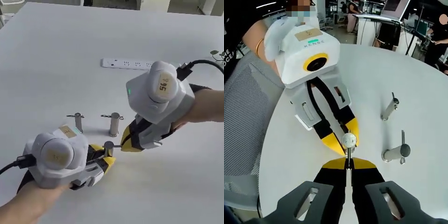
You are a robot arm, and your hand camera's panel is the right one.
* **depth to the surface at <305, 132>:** 8 inches
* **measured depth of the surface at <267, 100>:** 10 inches
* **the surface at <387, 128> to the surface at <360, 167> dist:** 5 inches
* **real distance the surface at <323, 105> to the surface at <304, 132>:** 3 inches
